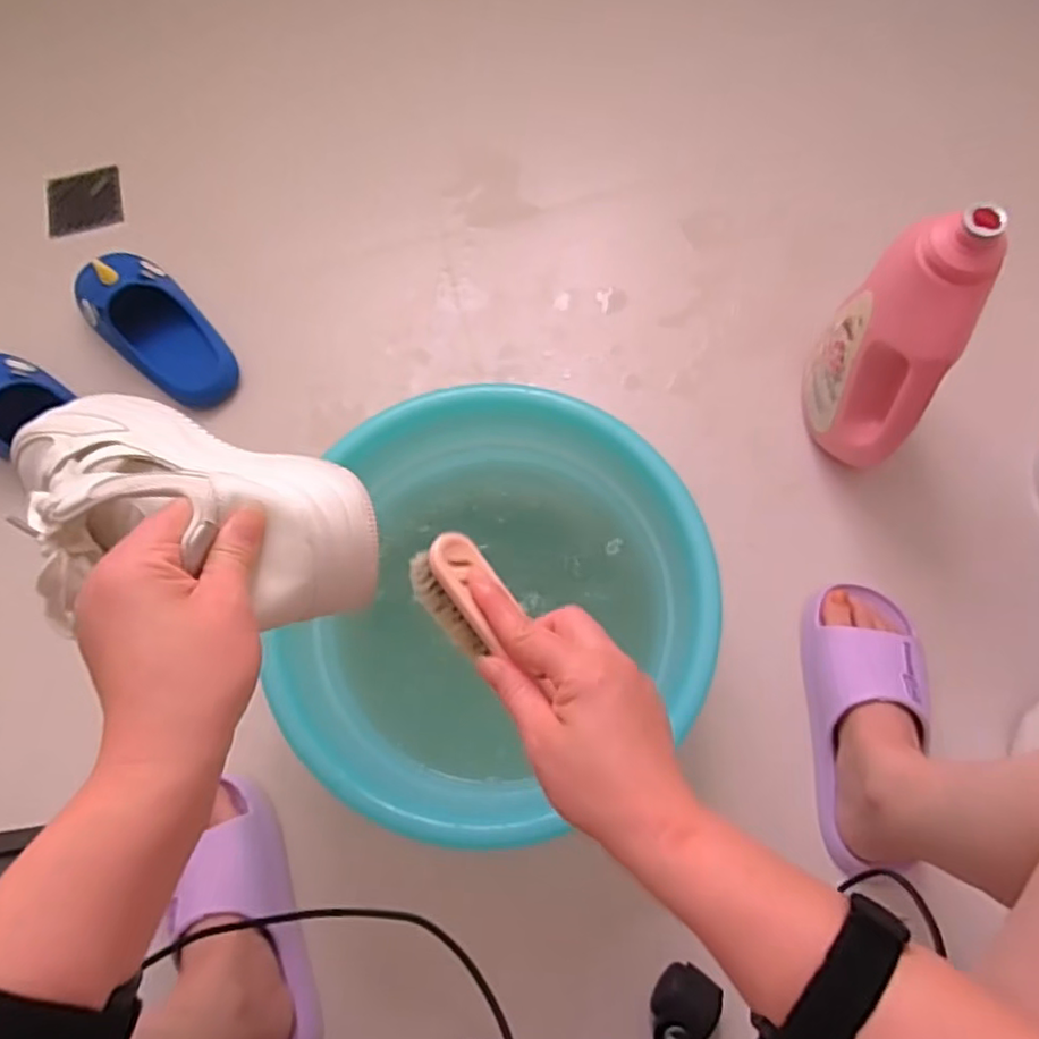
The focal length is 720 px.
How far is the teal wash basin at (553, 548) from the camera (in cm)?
62.8
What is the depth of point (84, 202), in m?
0.90
